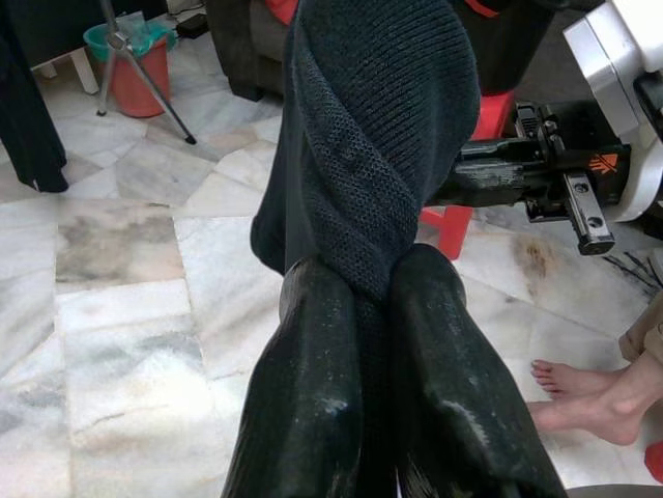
The spot at pixel (577,161) is how far from the camera? (in cm)
17.9 centimeters.
distance camera the spot at pixel (36,346)
(in cm)
91.4 centimeters.
If I drew a straight line from the spot at pixel (126,288) to the spot at pixel (608,448), how long would it be? (in cm)
113.7 centimeters.
Which is closer to where the photo was taken from, the spot at pixel (608,448) or the spot at pixel (403,26)?
The spot at pixel (403,26).
What's the range from the camera to the spot at pixel (26,476)? (in cm)
75.7 centimeters.
